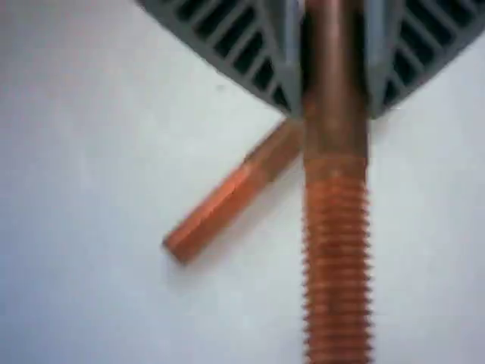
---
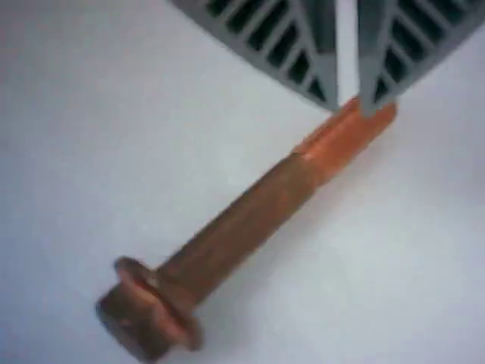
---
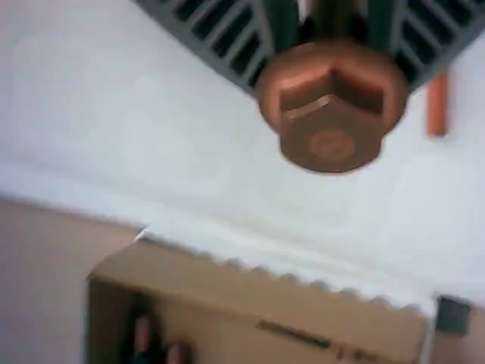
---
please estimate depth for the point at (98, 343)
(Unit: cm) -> 27.1
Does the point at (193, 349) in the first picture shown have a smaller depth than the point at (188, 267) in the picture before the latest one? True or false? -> False.
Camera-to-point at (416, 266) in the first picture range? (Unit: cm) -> 22.7
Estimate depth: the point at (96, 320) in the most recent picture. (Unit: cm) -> 26.7
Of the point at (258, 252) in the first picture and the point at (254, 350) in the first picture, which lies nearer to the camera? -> point at (258, 252) in the first picture
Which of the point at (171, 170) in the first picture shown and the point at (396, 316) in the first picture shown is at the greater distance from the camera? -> point at (396, 316) in the first picture shown
